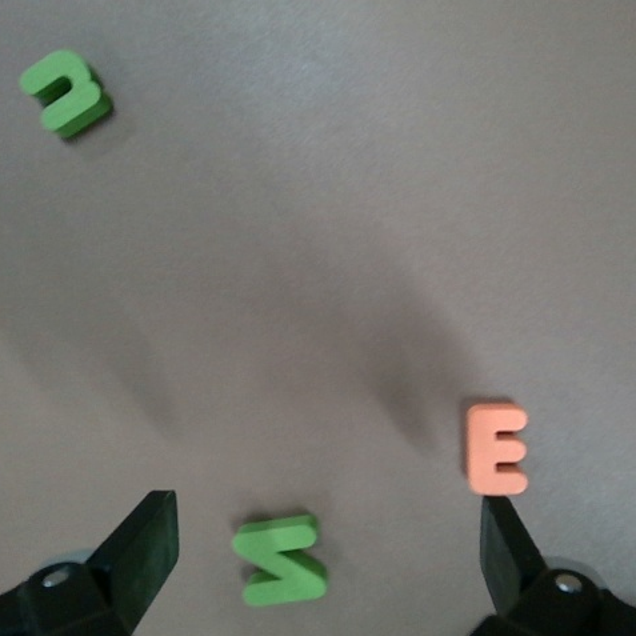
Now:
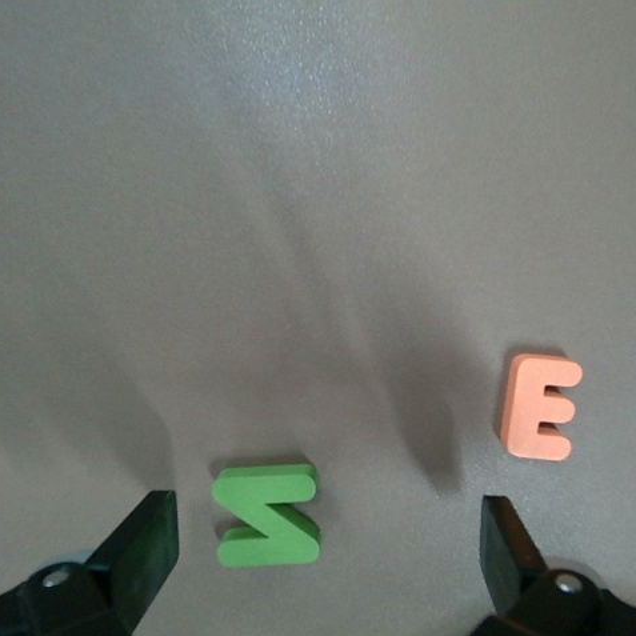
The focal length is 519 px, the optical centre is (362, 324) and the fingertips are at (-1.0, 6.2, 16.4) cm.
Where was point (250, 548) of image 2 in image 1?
[269, 589]
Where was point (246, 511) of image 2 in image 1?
[261, 558]
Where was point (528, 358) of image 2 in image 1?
[480, 408]
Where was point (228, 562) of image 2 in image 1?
[253, 601]
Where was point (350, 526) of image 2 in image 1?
[351, 563]
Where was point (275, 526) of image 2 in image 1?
[287, 569]
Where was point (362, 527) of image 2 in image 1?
[361, 563]
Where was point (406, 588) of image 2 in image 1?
[406, 612]
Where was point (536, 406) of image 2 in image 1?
[491, 448]
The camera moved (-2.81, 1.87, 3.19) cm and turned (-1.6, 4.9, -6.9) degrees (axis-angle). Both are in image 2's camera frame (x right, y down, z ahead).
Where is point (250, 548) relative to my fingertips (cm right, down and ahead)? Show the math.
In image 1: (269, 589)
Lens distortion: small
Corrected for the turn = (269, 589) rotated by (1.6, -4.9, 6.9) degrees = (193, 561)
Parallax in x = 193 − 250 = -57 px
Pixels from centre = 193 − 362 = -169 px
Depth = (focal length × move right − pixels from centre × move ahead) / parallax = (519 × (-2.81) − (-169) × 3.19) / (-57) = (-1458.39 − (-539.11)) / (-57) = -919.28 / (-57) = 16.1 cm
Right of the camera = (x − centre x) × depth / focal length = (250 − 362) × 16.1 / 519 = -3.5 cm
Down from the camera = (y − centre y) × depth / focal length = (548 − 324) × 16.1 / 519 = 6.9 cm
Offset = (right, down, depth) − fingertips = (-3.5, 6.9, 16.1) − (-1.0, 6.2, 16.4) = (-2.5, 0.7, -0.3) cm
Between the fingers? maybe
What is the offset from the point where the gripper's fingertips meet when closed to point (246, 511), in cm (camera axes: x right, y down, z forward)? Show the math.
In image 1: (261, 558)
Lens distortion: small
Corrected for the turn = (261, 558) rotated by (1.6, -4.9, 6.9) degrees = (189, 529)
Parallax in x = 189 − 246 = -57 px
Pixels from centre = 189 − 362 = -173 px
Depth = (focal length × move right − pixels from centre × move ahead) / parallax = (519 × (-2.81) − (-173) × 3.19) / (-57) = (-1458.39 − (-551.87)) / (-57) = -906.52 / (-57) = 15.9 cm
Right of the camera = (x − centre x) × depth / focal length = (246 − 362) × 15.9 / 519 = -3.6 cm
Down from the camera = (y − centre y) × depth / focal length = (511 − 324) × 15.9 / 519 = 5.7 cm
Offset = (right, down, depth) − fingertips = (-3.6, 5.7, 15.9) − (-1.0, 6.2, 16.4) = (-2.6, -0.5, -0.5) cm
Between the fingers? maybe
